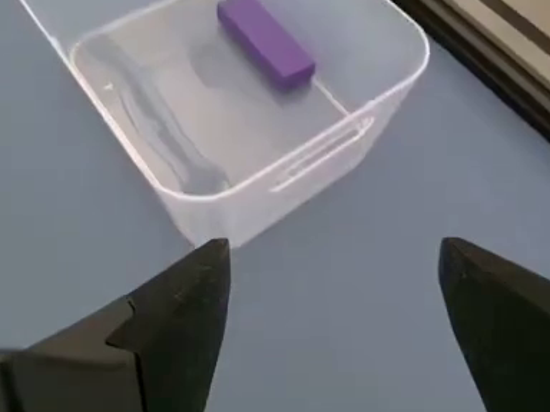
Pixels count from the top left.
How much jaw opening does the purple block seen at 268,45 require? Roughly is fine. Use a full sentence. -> The purple block seen at 268,45 measures 3 centimeters across.
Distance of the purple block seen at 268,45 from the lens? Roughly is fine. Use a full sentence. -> The purple block seen at 268,45 is at a depth of 28 centimeters.
